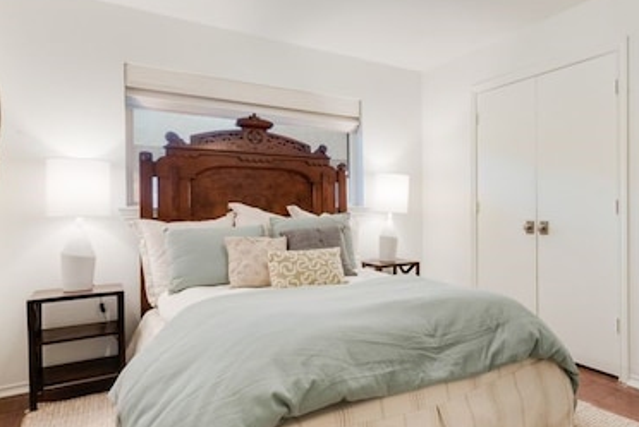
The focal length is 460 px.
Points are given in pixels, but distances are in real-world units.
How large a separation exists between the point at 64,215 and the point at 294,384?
7.15 feet

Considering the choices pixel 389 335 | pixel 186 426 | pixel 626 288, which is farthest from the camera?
pixel 626 288

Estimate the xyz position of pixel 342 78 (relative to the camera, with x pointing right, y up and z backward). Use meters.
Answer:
(0.23, 1.17, -4.00)

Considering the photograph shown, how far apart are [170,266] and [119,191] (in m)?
0.77

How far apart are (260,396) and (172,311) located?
4.17ft

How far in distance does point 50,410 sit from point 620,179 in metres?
3.46

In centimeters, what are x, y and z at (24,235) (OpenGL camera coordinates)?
(-168, -13, -312)

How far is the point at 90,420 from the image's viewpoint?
262 centimetres

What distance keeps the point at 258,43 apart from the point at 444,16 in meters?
1.45

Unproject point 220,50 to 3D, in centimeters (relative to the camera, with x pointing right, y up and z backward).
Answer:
(-68, 121, -358)

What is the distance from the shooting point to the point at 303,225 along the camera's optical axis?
3104 mm

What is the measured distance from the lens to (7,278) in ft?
10.1

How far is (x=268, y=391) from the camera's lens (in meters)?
1.38

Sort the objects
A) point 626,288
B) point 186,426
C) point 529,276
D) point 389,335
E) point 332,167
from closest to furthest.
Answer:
point 186,426 < point 389,335 < point 626,288 < point 529,276 < point 332,167

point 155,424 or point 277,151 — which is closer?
point 155,424

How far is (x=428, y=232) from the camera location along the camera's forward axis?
427 centimetres

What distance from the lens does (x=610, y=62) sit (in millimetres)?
2578

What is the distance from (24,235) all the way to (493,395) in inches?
111

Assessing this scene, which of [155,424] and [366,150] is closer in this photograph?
[155,424]

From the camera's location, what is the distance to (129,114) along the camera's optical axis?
11.3 feet

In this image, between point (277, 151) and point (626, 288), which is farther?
point (277, 151)

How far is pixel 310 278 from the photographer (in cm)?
269

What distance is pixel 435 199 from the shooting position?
13.7ft
